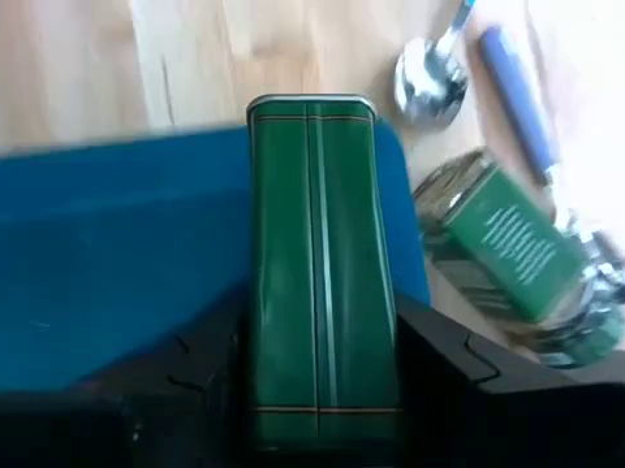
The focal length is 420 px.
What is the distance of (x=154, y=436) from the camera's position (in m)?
0.041

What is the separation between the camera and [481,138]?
0.802 ft

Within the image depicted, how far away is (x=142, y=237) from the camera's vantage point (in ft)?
0.641

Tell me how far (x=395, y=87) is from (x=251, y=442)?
0.189 meters

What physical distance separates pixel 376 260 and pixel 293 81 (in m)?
0.164

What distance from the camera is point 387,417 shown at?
0.073 metres

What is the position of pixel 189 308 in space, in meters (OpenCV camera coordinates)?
(-0.059, 0.035, 0.197)

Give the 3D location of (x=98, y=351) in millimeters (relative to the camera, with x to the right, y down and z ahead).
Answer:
(-99, 54, 187)

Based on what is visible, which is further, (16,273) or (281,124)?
(16,273)

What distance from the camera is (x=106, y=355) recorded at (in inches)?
7.40

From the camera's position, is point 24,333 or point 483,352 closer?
point 483,352

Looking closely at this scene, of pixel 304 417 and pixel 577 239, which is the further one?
pixel 577 239

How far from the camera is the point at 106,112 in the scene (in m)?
0.198

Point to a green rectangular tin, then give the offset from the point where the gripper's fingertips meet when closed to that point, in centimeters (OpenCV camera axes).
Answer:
(320,234), offset (0.0, -1.8, -2.7)

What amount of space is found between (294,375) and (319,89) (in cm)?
18.2

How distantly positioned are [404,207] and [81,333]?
15.3 cm

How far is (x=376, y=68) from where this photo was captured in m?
0.233

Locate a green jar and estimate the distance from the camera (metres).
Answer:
(507, 247), 0.196 metres

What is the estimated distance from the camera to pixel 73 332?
0.185 metres
